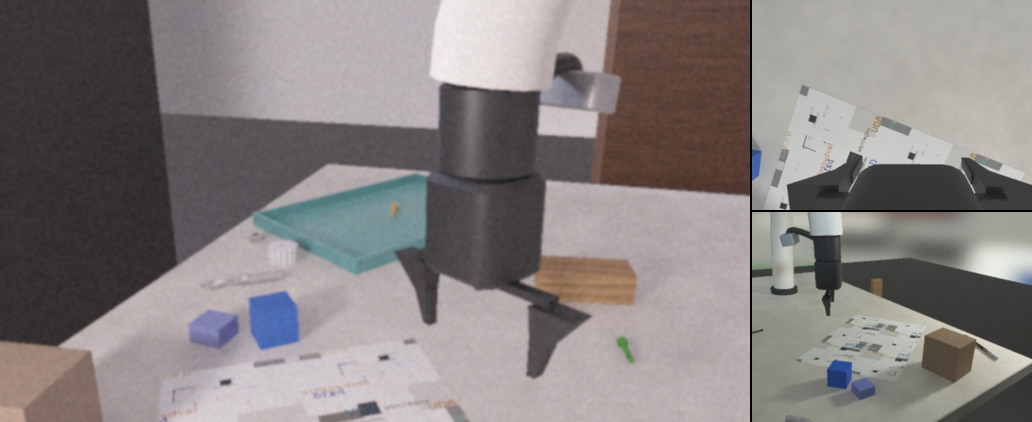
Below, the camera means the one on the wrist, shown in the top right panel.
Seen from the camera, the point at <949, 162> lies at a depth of twenty-three centimetres.
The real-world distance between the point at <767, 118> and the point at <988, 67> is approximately twenty-seven centimetres.
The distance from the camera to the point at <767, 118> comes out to twenty-three centimetres.
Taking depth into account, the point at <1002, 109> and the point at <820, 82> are twenty-two centimetres apart.
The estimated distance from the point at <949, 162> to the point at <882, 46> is sixteen centimetres.
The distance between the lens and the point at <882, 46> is twenty centimetres.
